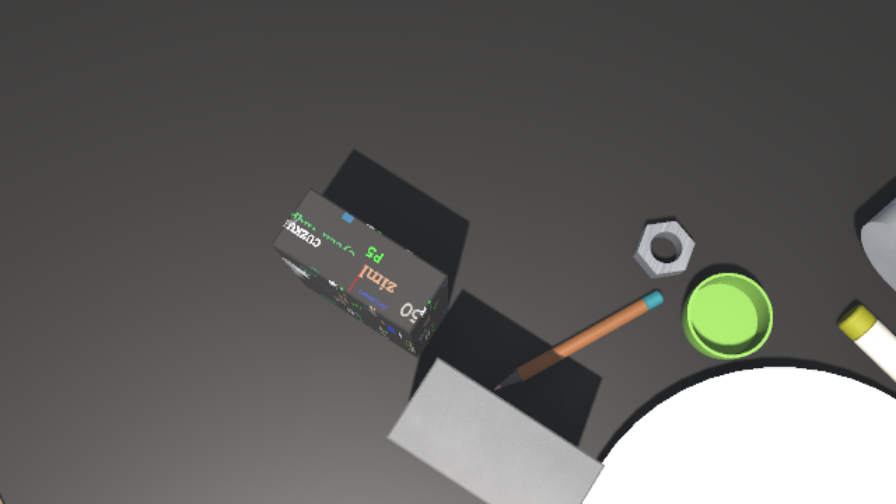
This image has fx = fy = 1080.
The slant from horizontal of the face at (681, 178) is 0 deg.
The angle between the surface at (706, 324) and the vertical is 90 deg.
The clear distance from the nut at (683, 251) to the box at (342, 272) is 10 cm.
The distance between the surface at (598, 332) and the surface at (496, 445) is 13 cm.
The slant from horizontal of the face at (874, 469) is 0 deg.
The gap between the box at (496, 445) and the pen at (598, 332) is 1 cm.
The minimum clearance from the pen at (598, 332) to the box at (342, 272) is 4 cm.
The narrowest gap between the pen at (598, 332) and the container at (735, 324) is 1 cm.
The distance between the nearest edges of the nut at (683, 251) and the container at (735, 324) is 1 cm.
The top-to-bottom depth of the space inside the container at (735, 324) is 2 cm.
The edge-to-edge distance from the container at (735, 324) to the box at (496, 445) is 8 cm.
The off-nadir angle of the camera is 11 deg.
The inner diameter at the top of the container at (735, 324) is 4 cm.
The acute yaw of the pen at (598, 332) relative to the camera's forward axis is 60 deg.
